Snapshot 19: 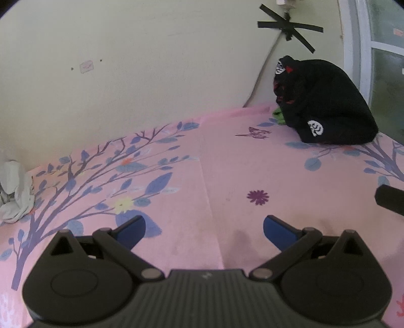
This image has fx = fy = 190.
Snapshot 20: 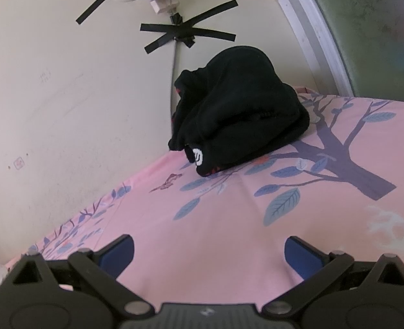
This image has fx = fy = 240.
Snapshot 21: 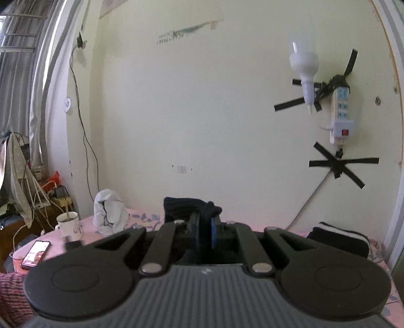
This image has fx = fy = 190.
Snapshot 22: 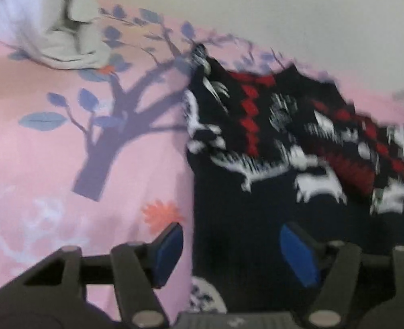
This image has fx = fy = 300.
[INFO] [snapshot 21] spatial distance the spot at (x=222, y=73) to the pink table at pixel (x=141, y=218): 69.4 cm
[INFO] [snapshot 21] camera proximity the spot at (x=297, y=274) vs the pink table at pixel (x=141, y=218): The spot at (x=297, y=274)
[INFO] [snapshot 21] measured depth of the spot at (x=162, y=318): 3.5 cm
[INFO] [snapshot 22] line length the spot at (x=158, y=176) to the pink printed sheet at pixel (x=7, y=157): 12.7 cm
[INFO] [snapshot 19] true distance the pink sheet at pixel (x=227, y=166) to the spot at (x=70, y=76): 44.9 cm
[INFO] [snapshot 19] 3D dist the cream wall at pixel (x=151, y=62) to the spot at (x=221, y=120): 24.1 cm
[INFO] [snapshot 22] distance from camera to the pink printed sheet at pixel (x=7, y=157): 20.5 cm
